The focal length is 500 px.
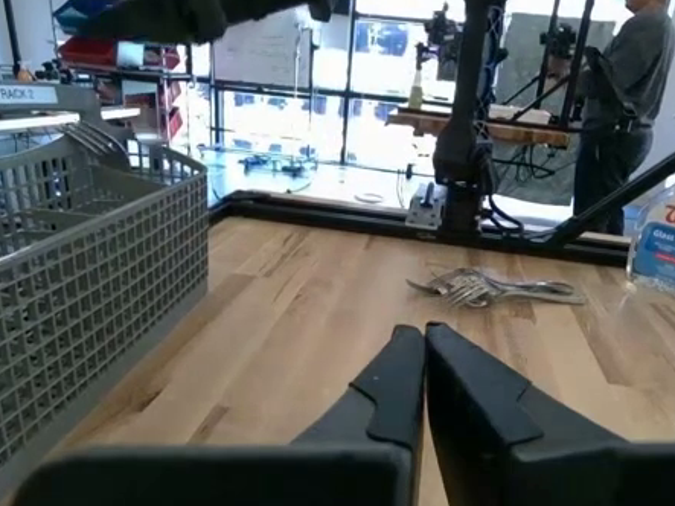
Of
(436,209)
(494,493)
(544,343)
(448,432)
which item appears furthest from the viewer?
(436,209)

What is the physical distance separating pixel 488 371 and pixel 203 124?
4.24m

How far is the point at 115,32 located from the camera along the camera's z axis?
40.8 centimetres

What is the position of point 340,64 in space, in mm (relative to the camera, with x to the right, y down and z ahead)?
(32, -1424, 3783)

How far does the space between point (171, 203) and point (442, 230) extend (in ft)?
1.48

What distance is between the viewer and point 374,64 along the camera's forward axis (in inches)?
147.81

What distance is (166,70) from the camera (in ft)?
11.73

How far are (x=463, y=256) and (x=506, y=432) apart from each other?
2.281 ft

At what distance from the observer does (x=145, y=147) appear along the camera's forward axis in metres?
0.50

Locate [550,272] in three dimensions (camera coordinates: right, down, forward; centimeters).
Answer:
(31.7, 2.8, 70.5)

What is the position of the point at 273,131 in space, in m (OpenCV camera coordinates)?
(-0.499, -0.965, 4.030)

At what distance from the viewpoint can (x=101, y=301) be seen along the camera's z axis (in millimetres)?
380

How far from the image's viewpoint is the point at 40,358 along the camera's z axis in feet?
1.07

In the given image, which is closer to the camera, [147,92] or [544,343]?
[544,343]

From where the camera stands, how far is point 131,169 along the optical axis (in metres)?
0.51

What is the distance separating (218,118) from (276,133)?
1.558 feet

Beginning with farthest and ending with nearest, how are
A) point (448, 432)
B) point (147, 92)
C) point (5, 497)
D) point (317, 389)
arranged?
point (147, 92) > point (317, 389) > point (5, 497) > point (448, 432)

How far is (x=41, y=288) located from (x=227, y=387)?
14.2 centimetres

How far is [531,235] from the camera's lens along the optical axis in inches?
30.98

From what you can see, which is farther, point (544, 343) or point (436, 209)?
point (436, 209)

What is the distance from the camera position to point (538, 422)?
0.06 meters

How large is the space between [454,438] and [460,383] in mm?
11

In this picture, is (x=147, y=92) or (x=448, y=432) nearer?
(x=448, y=432)
